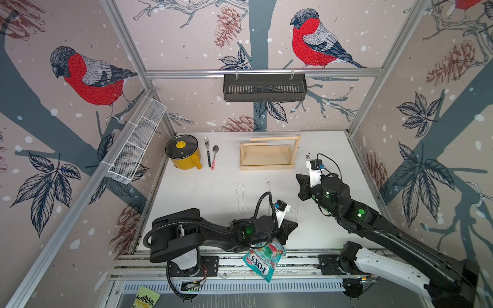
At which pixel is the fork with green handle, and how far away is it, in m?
(206, 139), 1.178 m
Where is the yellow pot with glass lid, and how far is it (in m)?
(184, 151), 0.976 m
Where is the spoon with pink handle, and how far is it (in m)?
(215, 148), 1.130 m
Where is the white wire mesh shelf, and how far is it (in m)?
(123, 170), 0.733 m
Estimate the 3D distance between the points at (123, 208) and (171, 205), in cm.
19.7
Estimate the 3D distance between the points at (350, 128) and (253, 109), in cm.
66.1
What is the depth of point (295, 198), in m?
0.939
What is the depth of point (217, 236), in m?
0.516
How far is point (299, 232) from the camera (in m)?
0.836
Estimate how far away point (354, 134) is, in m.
1.249
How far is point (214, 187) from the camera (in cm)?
98.2
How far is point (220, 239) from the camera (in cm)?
52.2
